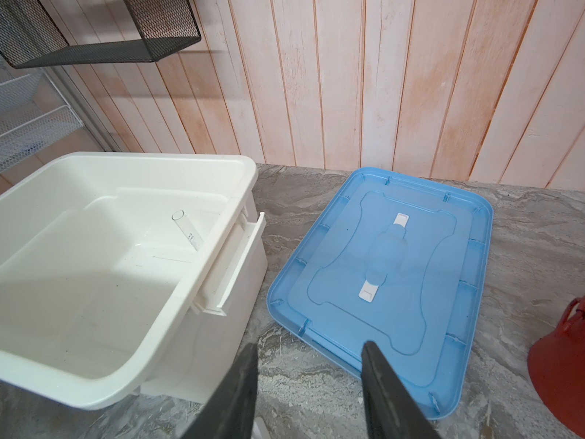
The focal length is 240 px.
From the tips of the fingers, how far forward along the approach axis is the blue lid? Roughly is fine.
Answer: 210 millimeters
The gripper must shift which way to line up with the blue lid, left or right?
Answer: right
